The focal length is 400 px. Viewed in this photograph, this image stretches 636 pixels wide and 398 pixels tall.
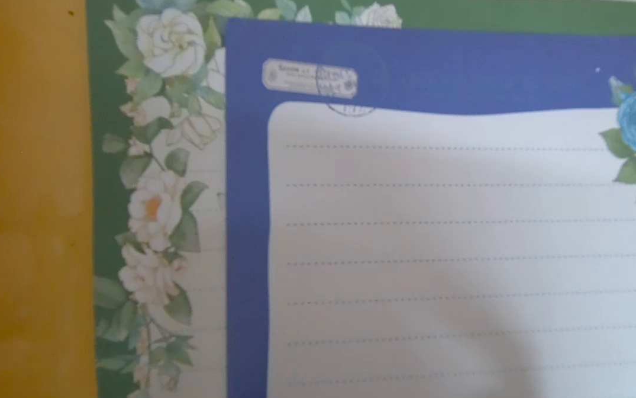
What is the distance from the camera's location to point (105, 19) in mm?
111

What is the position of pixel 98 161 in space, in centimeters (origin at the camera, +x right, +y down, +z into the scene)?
(-5.1, -0.8, 10.9)

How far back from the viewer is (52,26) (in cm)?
11.2

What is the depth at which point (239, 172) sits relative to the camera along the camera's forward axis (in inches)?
4.18

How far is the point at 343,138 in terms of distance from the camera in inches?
4.11

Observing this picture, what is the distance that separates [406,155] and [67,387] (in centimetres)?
9.7

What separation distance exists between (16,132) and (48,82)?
0.013 meters

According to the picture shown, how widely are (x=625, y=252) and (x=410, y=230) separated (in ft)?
0.201

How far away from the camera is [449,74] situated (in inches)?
4.06

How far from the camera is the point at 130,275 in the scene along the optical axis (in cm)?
10.7

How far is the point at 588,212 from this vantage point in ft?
0.317

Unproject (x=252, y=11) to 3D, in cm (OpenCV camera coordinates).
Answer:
(-1.5, -4.4, 10.9)

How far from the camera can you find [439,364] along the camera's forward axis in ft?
0.321

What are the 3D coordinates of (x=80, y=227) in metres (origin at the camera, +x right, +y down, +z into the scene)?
(-0.055, 0.007, 0.109)

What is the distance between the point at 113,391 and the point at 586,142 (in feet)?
0.444

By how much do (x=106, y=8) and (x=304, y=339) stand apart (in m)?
0.090

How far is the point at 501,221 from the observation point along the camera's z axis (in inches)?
3.90

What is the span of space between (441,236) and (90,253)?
0.086m
